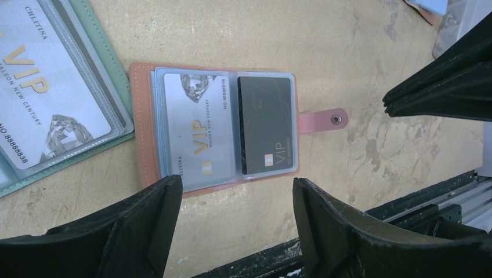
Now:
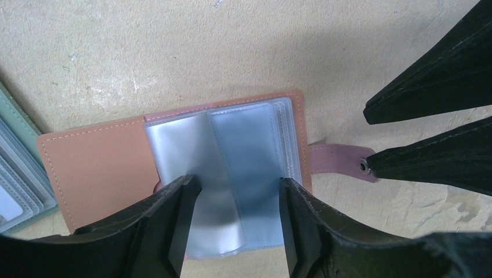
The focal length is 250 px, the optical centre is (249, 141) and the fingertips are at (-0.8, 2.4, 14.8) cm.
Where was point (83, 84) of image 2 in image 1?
[158, 41]
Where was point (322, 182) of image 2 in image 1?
[304, 138]
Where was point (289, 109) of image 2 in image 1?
[293, 83]
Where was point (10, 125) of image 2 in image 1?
[104, 59]
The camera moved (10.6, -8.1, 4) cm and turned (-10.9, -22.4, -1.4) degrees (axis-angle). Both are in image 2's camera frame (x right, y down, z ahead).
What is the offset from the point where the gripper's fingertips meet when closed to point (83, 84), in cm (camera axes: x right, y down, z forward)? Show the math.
Same point in image 1: (158, 41)
Lens distortion: small
Without the rotation = (158, 41) rotated by (10.9, 22.4, 1.4) degrees = (259, -12)
Parallax in x = 259 - 83 = 176 px
Pixels from centre = 259 - 249 = 10 px
Depth = (focal length · move right - pixels from centre · move ahead) / parallax = (250 · 10.6 - 10 · 4) / 176 = (2650 - 40) / 176 = 2610 / 176 = 14.8 cm
Right of the camera ≈ -10.0 cm
Down from the camera ≈ -3.4 cm
Offset = (right, down, depth) - fingertips = (-10.0, -3.4, 14.8) - (-0.8, 2.4, 14.8) = (-9.2, -5.8, 0.0) cm
Between the fingers? no
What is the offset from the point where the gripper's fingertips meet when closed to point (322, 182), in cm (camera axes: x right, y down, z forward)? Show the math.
Same point in image 1: (304, 138)
Lens distortion: small
Without the rotation = (304, 138) rotated by (10.9, 22.4, 1.4) degrees = (427, 87)
Parallax in x = 427 - 322 = 105 px
Pixels from centre = 427 - 249 = 178 px
Depth = (focal length · move right - pixels from centre · move ahead) / parallax = (250 · 10.6 - 178 · 4) / 105 = (2650 - 712) / 105 = 1938 / 105 = 18.5 cm
Right of the camera = (x - centre x) · depth / focal length = (322 - 249) · 18.5 / 250 = 5.4 cm
Down from the camera = (y - centre y) · depth / focal length = (182 - 141) · 18.5 / 250 = 3.0 cm
Offset = (right, down, depth) - fingertips = (5.4, 3.0, 18.5) - (-0.8, 2.4, 14.8) = (6.2, 0.6, 3.7) cm
Between the fingers? no
